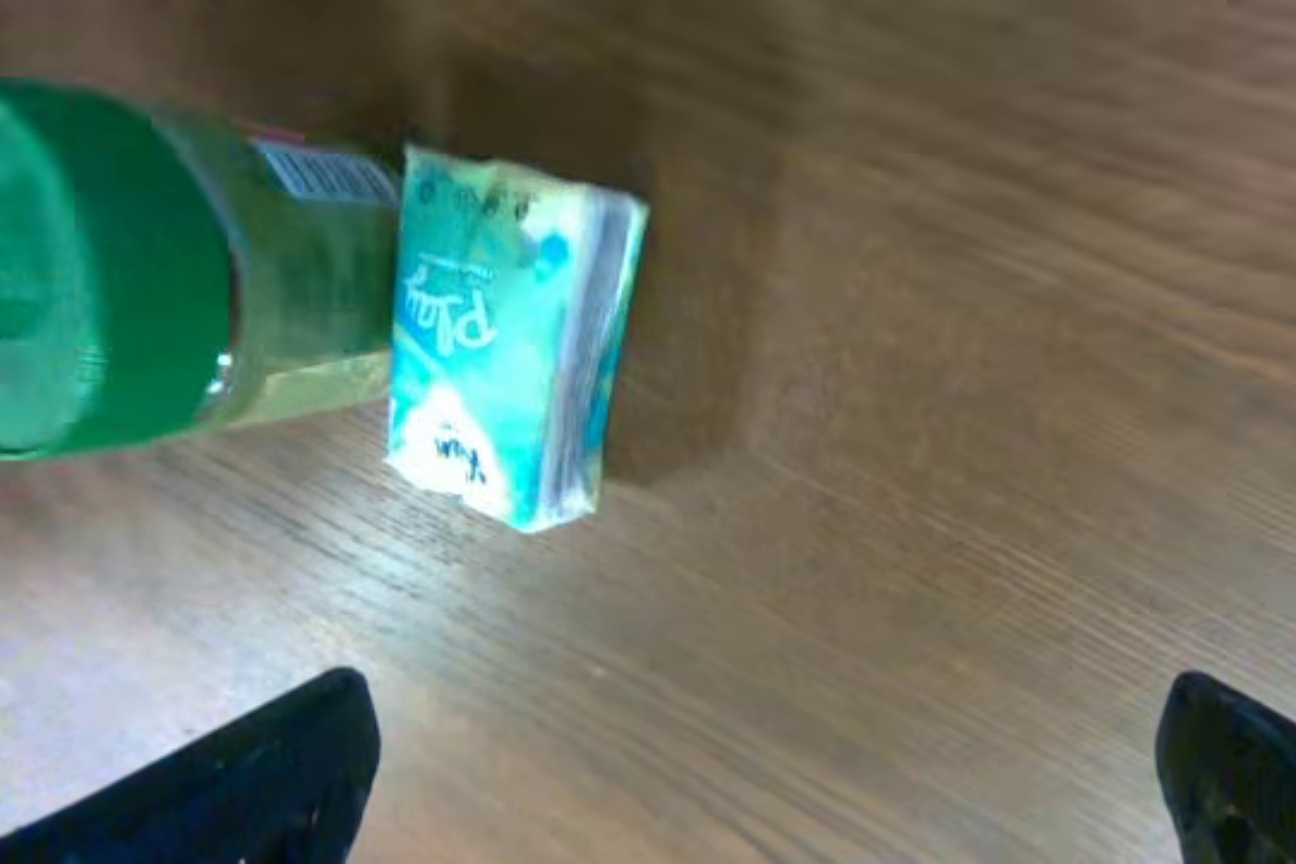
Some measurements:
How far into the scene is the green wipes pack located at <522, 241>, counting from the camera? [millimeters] About 157 millimeters.
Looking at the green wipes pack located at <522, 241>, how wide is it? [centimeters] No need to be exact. About 5 centimeters.
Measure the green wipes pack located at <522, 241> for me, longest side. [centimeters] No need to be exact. About 7 centimeters.
